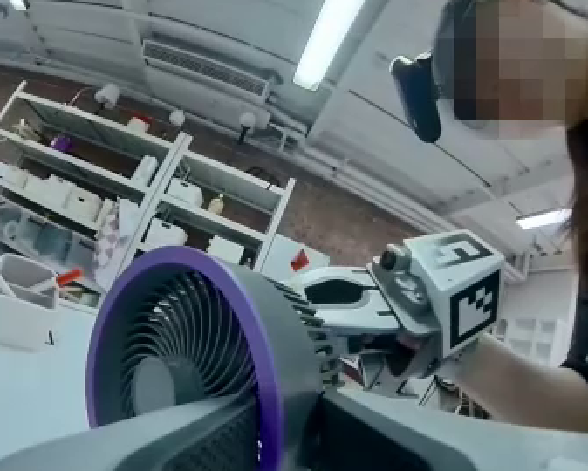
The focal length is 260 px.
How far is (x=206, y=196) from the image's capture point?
264.4 centimetres

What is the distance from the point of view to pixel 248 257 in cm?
230.2

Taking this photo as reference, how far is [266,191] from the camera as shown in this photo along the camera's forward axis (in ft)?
7.436

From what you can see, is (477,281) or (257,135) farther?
(257,135)

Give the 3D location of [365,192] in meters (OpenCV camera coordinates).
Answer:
(0.822, -0.500, 2.984)

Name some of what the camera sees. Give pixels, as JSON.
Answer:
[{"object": "small white bin", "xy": [16, 313]}]

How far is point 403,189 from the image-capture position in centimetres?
333.8

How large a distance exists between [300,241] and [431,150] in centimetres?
169.0

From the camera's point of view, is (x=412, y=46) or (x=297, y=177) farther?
(x=297, y=177)

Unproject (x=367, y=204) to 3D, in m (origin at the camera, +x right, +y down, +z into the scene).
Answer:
(0.903, -0.386, 3.202)

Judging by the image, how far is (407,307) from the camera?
18.9cm

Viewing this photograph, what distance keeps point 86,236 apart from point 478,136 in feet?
11.332

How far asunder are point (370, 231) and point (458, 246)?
305.0 cm

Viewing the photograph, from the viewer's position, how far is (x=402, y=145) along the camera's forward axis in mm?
2646

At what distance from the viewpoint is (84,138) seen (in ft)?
7.735

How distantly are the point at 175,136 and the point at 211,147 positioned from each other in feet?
2.035

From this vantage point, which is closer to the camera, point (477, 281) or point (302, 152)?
point (477, 281)

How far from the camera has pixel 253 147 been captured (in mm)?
2958
